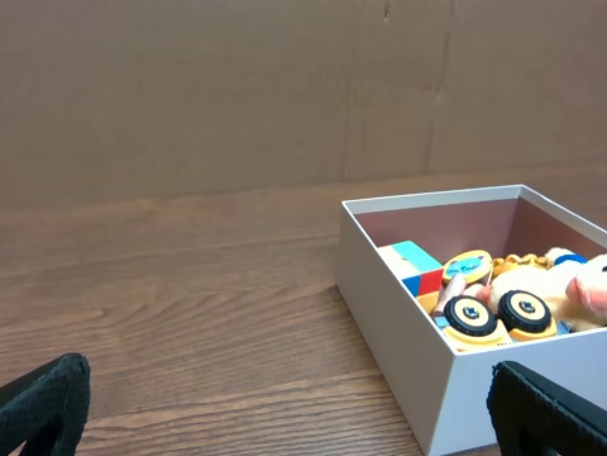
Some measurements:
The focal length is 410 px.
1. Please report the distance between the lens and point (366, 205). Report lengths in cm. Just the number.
37.5
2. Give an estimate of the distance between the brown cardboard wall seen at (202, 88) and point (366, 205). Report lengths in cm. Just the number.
30.2
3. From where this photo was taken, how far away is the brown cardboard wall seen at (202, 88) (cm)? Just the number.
54.1
